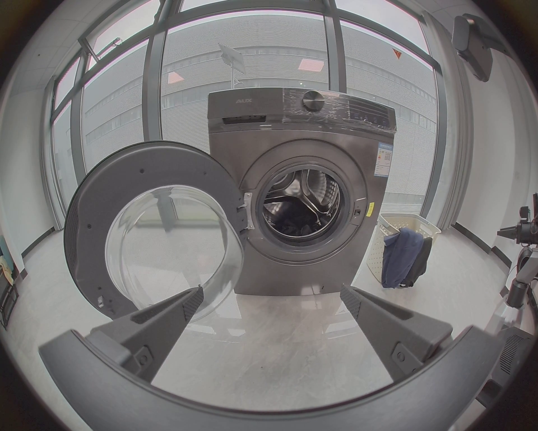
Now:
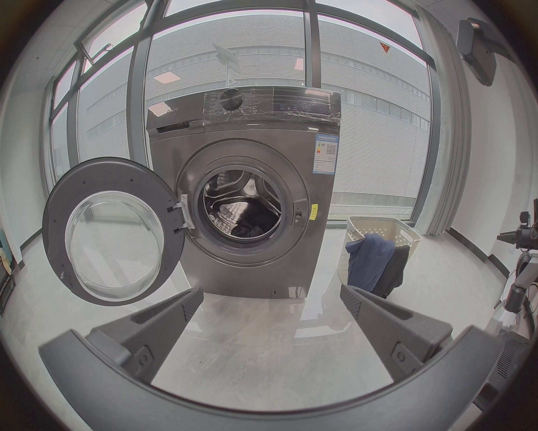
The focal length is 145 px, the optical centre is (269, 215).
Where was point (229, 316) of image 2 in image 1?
[280, 315]
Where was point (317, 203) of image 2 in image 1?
[373, 202]
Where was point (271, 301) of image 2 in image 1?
[316, 297]
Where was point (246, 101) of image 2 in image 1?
[327, 105]
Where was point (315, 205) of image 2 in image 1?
[372, 204]
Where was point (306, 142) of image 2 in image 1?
[371, 148]
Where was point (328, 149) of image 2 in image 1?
[386, 156]
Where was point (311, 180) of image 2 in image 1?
[371, 182]
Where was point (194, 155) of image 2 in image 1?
[268, 152]
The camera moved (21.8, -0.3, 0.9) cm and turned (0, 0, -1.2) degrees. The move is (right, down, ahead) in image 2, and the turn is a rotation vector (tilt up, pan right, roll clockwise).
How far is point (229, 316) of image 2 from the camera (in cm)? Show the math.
In image 1: (280, 315)
Lens distortion: too large to triangulate
Depth by eye ~ 56.5 cm
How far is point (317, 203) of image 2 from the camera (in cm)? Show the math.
In image 1: (373, 202)
Lens distortion: too large to triangulate
Depth by eye ~ 43.2 cm
